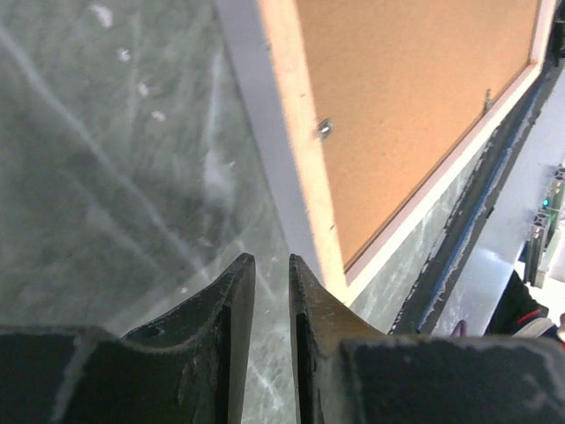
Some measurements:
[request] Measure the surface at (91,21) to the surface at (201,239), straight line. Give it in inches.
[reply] 3.1in
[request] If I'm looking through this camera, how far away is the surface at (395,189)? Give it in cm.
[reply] 23.4cm
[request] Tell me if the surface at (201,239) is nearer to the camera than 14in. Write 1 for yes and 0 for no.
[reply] 1
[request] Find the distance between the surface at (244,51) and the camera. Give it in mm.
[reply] 122mm
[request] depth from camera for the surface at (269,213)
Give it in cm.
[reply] 17.1cm
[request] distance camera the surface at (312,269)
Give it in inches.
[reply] 7.6in
